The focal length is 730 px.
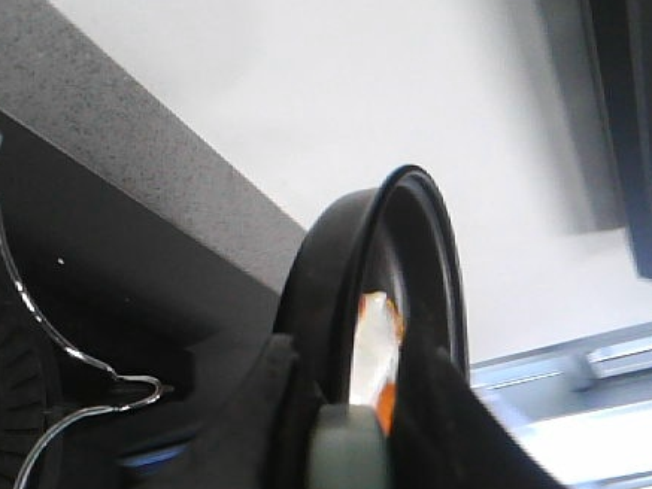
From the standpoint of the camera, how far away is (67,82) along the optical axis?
18.51 inches

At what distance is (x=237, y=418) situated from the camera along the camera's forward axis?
8.8cm

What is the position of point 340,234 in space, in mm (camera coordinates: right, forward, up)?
(3, 163, 2)

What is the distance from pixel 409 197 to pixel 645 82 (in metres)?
0.36

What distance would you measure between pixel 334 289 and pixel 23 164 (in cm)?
31.1

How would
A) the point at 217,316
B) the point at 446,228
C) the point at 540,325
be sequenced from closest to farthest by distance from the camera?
the point at 446,228 < the point at 217,316 < the point at 540,325

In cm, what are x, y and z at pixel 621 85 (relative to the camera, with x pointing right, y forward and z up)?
(20.8, 50.6, 11.2)

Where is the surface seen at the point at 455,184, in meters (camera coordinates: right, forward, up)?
(0.129, 0.720, 0.060)

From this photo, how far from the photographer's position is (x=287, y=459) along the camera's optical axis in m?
0.09

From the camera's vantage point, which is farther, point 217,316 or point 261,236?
point 261,236

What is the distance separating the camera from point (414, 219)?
9.16 inches

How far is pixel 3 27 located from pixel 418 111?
31.2 cm

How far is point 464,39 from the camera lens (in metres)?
0.52

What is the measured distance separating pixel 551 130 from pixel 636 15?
19.6 centimetres

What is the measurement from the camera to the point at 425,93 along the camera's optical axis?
580mm

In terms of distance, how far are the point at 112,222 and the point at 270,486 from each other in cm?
41.5

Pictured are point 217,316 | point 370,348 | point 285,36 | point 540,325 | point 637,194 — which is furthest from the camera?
point 540,325

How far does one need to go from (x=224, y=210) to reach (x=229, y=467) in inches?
21.56

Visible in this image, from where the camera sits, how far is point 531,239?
0.85m

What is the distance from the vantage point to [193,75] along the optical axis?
54.6cm

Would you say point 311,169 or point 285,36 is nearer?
point 285,36

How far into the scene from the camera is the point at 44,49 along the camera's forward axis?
17.96 inches

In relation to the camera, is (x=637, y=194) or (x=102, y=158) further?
(x=637, y=194)
